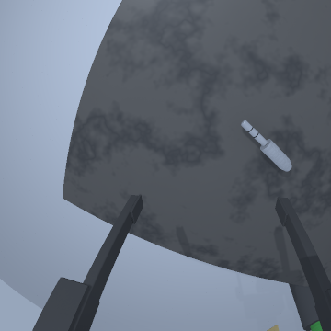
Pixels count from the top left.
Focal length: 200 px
camera depth of the plug located at (x=270, y=148) (cm): 16.1
camera depth of point (x=325, y=152) (cm): 16.1
camera depth of point (x=157, y=102) (cm): 17.9
camera depth of point (x=266, y=65) (cm): 14.6
